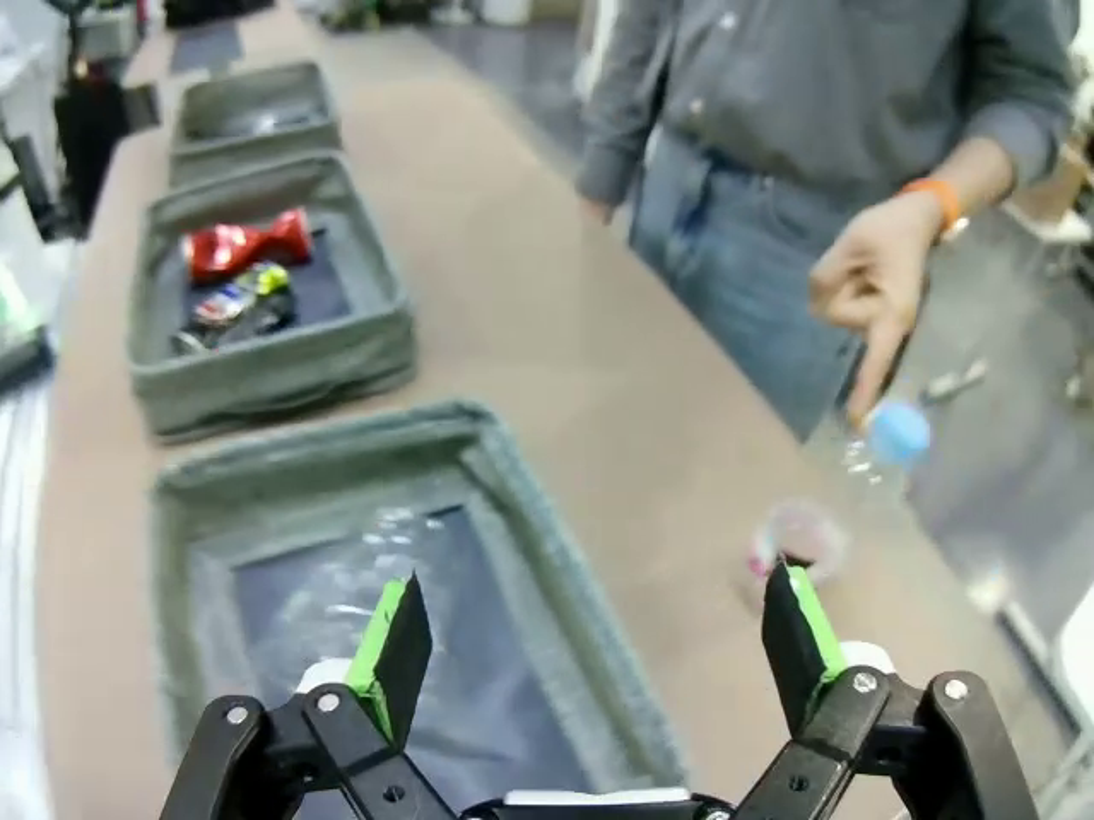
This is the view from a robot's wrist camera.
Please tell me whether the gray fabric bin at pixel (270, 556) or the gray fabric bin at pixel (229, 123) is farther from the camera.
gray fabric bin at pixel (229, 123)
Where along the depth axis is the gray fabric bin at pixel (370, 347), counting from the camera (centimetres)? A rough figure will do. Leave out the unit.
45
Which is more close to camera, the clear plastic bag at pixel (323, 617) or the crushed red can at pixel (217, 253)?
clear plastic bag
